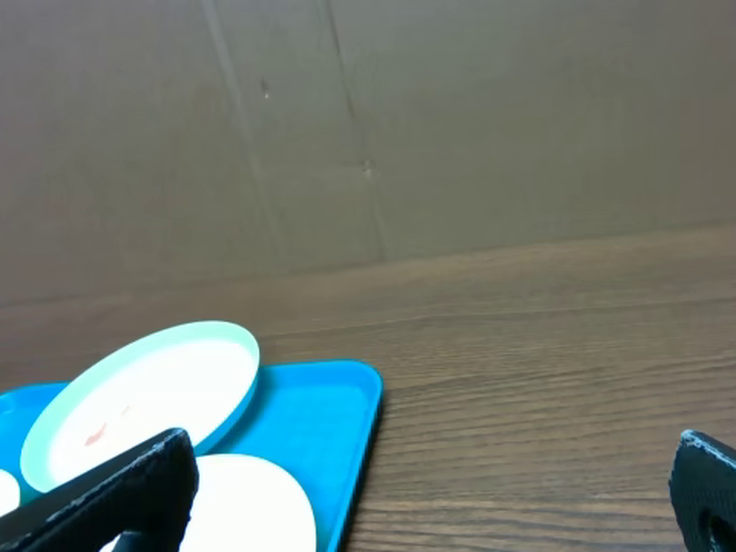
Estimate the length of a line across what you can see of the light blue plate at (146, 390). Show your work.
Physical size ≈ 18.4 cm
Edges: (31, 428), (258, 371)
Size in pixels = √((258 − 31)² + (428 − 371)²) = 234 px
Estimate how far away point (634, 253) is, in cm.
55.6
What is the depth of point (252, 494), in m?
0.316
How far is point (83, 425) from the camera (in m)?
0.416
